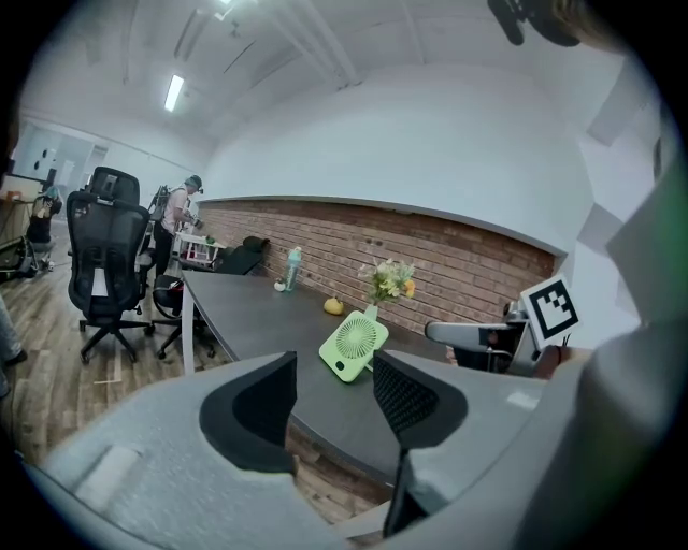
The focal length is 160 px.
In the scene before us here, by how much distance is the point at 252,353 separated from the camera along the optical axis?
1.085 ft

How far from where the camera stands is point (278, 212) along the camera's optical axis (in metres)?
1.521

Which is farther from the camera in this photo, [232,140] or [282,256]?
[232,140]

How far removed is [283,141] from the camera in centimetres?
145.9

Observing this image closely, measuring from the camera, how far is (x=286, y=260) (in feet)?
4.564

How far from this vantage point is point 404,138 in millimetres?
849

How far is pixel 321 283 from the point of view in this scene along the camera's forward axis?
3.923 ft

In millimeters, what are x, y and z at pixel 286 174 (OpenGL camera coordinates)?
(-507, 908, -1337)

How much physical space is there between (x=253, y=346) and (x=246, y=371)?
14.17 inches

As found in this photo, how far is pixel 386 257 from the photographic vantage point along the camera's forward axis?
99.3 cm

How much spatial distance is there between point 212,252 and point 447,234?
8.507 feet

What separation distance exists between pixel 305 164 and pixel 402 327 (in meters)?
1.451

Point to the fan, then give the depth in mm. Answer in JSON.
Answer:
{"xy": [353, 345], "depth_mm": 391}

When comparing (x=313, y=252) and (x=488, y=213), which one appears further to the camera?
(x=313, y=252)

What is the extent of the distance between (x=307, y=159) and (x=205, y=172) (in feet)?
12.832

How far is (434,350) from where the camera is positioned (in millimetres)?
661

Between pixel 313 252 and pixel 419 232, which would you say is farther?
pixel 313 252

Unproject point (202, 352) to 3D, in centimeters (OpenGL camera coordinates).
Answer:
(-113.6, -66.6, -101.2)
